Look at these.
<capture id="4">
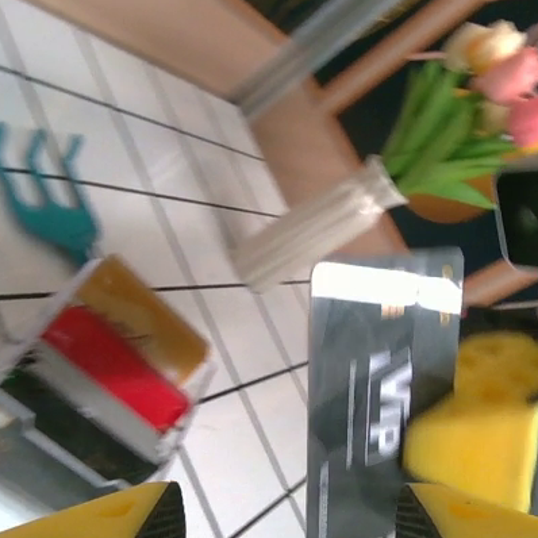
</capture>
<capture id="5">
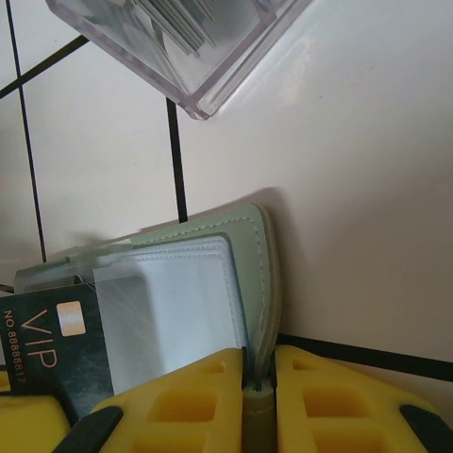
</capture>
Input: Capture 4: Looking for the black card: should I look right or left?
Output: right
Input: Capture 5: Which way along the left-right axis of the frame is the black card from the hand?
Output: left
